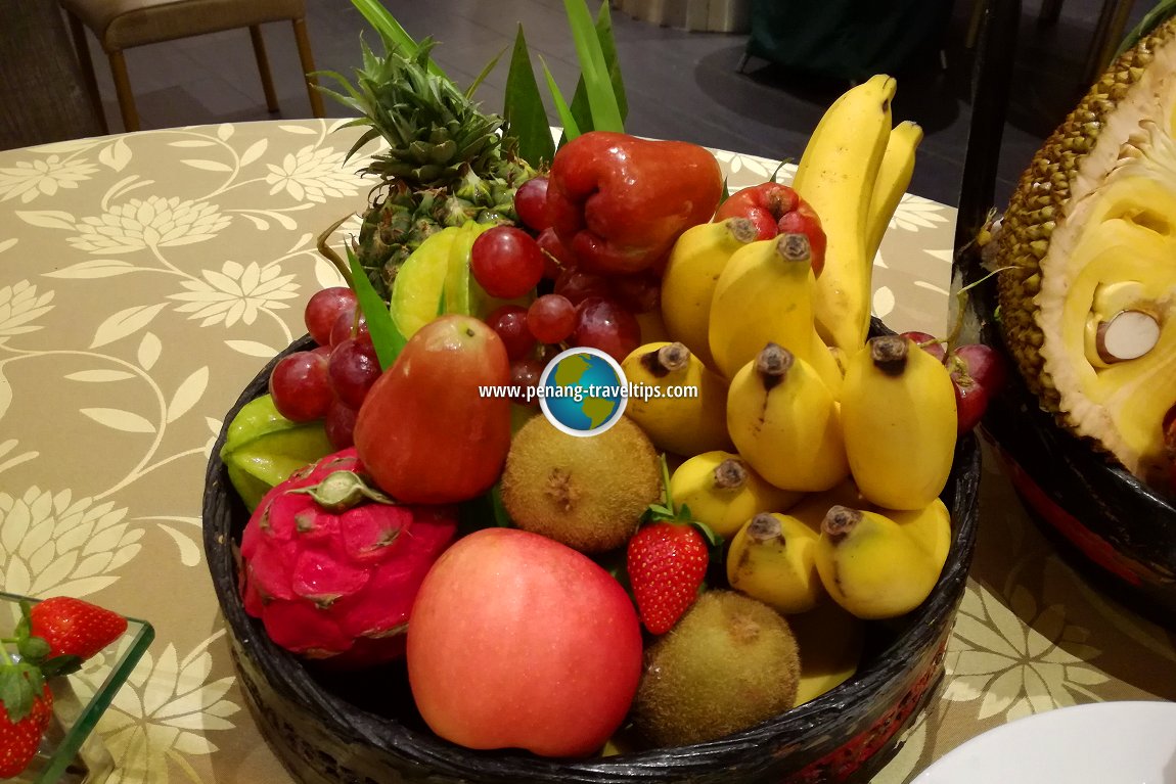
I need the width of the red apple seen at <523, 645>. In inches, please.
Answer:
3.5 in
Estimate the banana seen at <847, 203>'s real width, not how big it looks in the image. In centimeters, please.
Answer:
3.3 cm
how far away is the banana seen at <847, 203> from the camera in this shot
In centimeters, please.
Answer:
54.9 cm
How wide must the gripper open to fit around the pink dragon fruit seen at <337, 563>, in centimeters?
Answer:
7.0 cm
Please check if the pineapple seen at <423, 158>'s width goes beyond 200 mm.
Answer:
no
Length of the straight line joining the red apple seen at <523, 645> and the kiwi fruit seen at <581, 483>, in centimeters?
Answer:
6.8 cm
